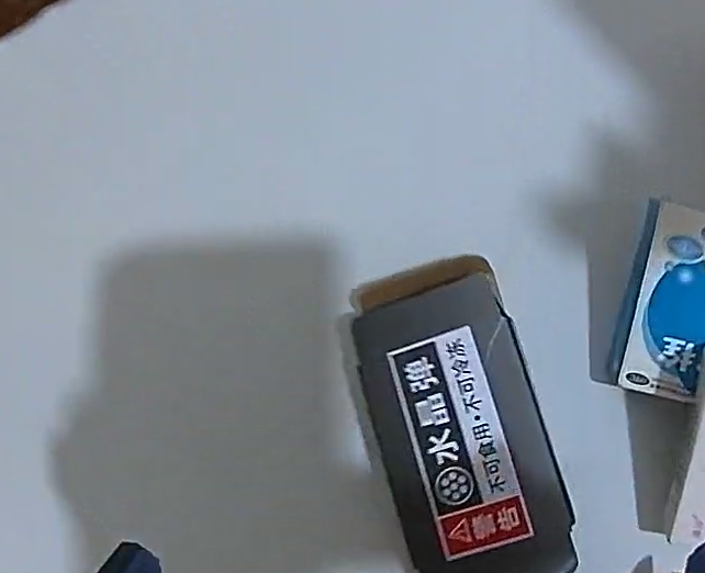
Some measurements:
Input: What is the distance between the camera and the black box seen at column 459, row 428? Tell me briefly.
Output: 7.8 inches.
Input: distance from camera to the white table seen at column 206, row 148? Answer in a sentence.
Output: I'd estimate 11.4 inches.
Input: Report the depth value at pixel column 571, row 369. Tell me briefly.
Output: Close to 8.6 inches.
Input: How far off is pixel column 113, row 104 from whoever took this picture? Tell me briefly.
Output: Approximately 12.5 inches.
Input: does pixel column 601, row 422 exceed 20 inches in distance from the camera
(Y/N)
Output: N
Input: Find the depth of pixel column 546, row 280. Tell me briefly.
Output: Looks like 9.0 inches.
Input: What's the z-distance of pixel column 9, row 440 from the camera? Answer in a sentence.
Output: Its depth is about 11.0 inches.
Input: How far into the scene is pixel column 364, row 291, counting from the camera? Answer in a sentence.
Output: Its depth is about 9.8 inches.
